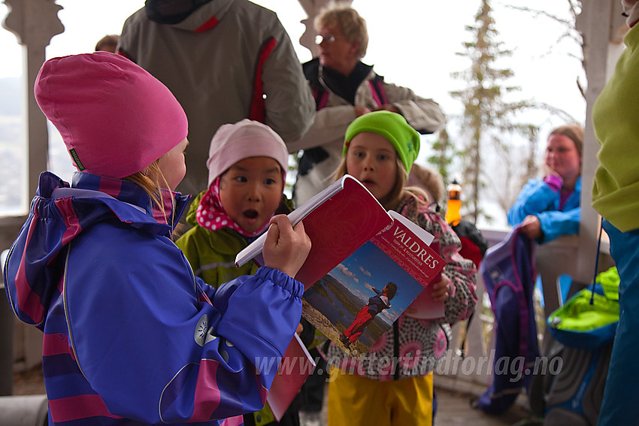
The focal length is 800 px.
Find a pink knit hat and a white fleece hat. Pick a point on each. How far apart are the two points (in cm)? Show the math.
Pink knit hat: at (110, 112), depth ≈ 109.5 cm
White fleece hat: at (243, 146), depth ≈ 157.8 cm
Gap in the image plane ≈ 13.9 cm
Depth gap = 157.8 - 109.5 = 48.3 cm
Total distance = sqrt(gap in the image plane^2 + depth gap^2) = sqrt(13.9^2 + 48.3^2) = 50.3 cm
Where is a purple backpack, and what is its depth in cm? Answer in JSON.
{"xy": [510, 319], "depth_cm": 237.9}
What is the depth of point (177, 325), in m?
1.058
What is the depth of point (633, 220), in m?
1.526
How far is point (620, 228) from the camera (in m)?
1.557
